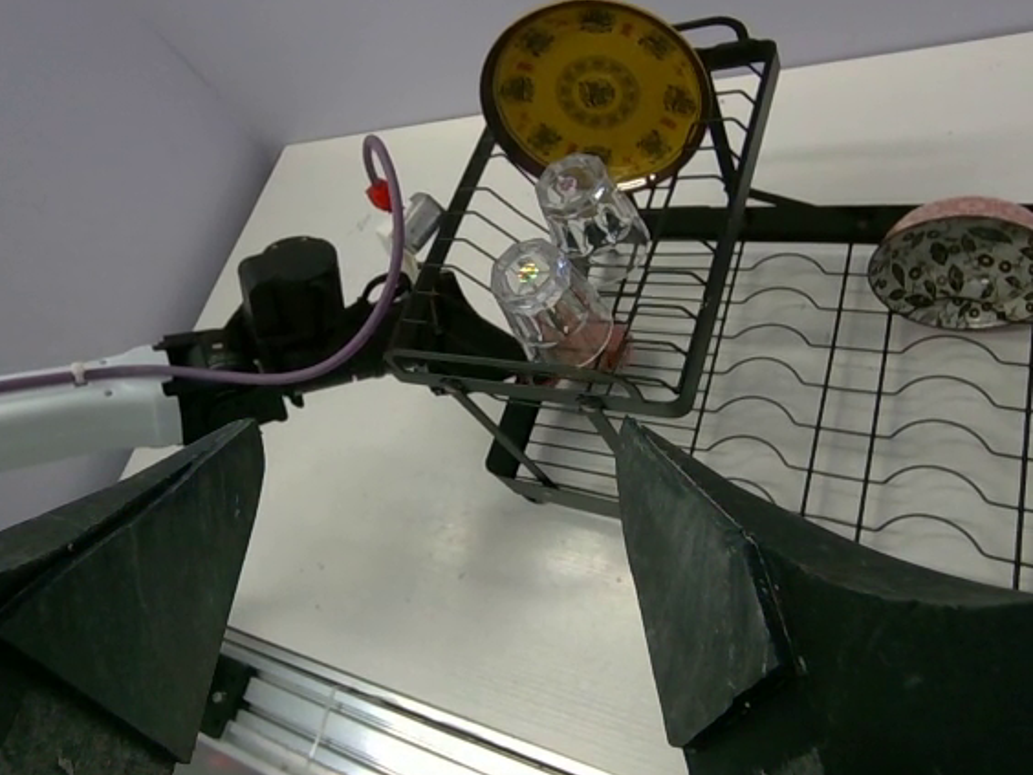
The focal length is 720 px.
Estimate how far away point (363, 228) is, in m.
0.977
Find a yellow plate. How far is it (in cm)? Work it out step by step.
Pixel: (587, 76)
Edges: (482, 78), (710, 102)
Apparent size = √((710 − 482)² + (102 − 78)²) = 229 px
Real size ≈ 14.8 cm
Distance from the camera = focal length × real size ÷ apparent size = 720 × 14.8 ÷ 229 = 46.5 cm
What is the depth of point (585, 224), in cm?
45.1
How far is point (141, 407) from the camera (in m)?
0.483
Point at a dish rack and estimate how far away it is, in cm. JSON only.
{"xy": [876, 424], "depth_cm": 52.9}
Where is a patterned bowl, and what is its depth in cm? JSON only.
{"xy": [953, 264], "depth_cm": 55.1}
